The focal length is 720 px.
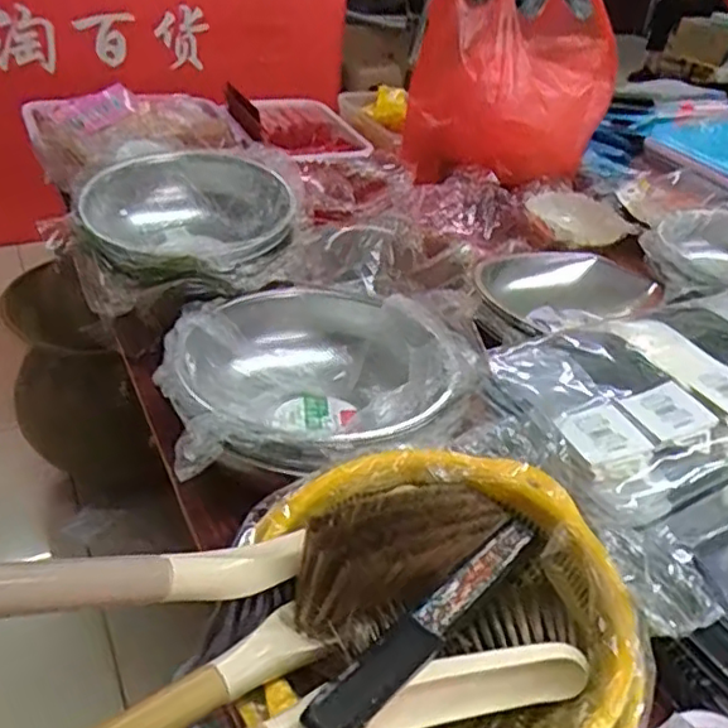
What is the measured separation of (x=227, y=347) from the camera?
0.782m

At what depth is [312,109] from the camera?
4.694ft

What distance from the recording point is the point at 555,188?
4.335 ft

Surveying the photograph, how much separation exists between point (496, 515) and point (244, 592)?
0.218 metres

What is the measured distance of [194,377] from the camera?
72.8 cm

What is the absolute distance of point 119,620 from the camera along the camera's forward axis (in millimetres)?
1237

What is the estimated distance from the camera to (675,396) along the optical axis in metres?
0.670

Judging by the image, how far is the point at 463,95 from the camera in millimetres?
1205

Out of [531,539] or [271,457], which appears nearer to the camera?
[531,539]

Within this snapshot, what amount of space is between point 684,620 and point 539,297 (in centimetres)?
60.7

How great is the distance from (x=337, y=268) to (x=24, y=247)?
1.143 m

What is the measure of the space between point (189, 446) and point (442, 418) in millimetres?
226

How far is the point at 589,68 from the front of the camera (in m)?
1.213

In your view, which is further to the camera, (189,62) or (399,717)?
(189,62)

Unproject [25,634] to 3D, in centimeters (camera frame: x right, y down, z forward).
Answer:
(-55.2, 44.1, 120.5)

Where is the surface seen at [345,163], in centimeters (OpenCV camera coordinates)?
(-3.4, -35.8, 128.0)

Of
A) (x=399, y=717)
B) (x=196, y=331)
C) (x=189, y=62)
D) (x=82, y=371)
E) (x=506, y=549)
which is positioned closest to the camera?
(x=399, y=717)

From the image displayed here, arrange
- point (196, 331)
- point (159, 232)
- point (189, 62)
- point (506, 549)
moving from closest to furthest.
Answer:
point (506, 549) → point (196, 331) → point (159, 232) → point (189, 62)

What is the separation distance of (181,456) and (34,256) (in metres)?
1.519

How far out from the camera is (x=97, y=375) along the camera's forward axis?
112.7 centimetres

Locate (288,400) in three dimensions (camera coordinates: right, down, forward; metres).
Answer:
(-0.085, 0.041, 0.819)

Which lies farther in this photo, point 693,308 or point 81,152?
point 81,152

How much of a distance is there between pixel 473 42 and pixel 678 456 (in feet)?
2.786
